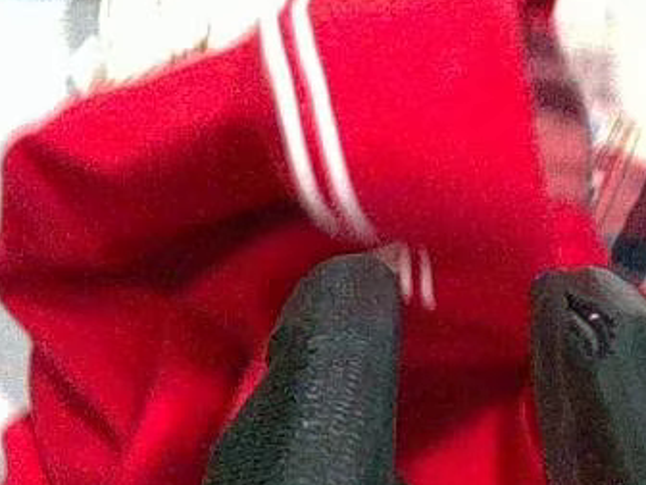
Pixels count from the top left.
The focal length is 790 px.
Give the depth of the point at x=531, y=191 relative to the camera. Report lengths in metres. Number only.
0.115
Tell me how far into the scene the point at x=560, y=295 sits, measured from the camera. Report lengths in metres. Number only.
0.083
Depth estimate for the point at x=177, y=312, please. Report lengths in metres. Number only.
0.166
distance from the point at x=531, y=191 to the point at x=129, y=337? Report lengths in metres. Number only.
0.098
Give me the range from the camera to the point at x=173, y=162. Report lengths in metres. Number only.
0.143
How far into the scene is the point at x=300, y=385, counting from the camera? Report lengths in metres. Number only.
0.068
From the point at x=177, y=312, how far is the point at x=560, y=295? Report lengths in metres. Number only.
0.100
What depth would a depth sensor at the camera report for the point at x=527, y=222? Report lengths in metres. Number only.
0.115
